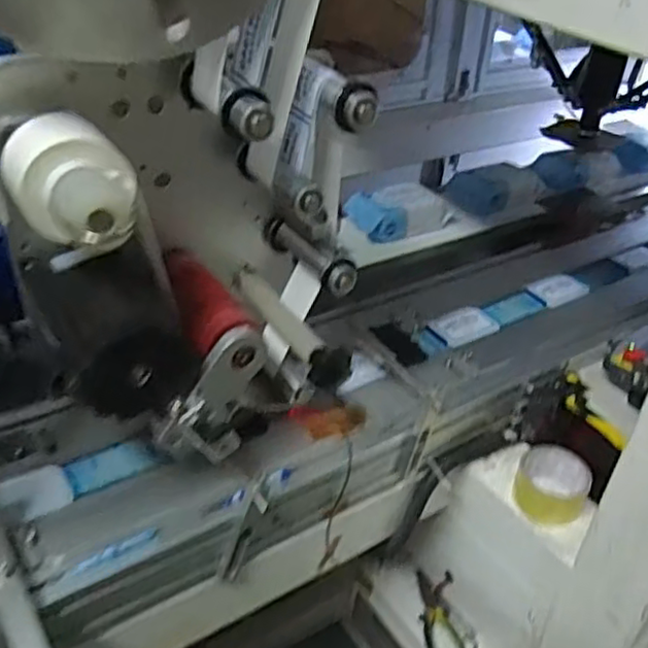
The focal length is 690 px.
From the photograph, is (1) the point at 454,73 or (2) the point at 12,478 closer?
(2) the point at 12,478

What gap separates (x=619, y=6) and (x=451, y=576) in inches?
29.91

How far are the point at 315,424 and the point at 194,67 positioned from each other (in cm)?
39.4

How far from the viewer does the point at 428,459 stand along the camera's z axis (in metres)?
0.83

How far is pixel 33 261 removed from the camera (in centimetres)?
62.4

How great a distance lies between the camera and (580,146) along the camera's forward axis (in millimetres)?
1416

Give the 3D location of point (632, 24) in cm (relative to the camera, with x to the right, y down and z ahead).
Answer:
(23.9, -23.0, 52.9)

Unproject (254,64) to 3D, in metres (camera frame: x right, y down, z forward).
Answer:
(-0.054, -0.208, 0.575)

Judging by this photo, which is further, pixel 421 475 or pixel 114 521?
pixel 421 475

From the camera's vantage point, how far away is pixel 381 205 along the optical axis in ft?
3.94

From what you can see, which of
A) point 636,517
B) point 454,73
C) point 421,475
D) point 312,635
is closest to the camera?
point 636,517

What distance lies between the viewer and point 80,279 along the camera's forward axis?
60.2cm

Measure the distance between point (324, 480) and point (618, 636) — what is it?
1.221 ft

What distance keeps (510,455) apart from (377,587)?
1.074ft

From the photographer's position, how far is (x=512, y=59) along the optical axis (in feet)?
5.87

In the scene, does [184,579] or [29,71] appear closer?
[29,71]

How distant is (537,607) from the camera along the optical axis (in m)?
0.83

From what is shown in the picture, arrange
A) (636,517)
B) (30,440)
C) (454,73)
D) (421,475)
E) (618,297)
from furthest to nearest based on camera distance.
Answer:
1. (454,73)
2. (618,297)
3. (421,475)
4. (30,440)
5. (636,517)

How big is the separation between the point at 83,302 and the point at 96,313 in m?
0.03

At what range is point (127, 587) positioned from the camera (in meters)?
0.66

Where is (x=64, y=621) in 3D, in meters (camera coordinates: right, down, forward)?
(-0.235, 0.272, 0.628)

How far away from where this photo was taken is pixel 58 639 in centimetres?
63.1

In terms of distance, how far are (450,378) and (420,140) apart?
90.7cm
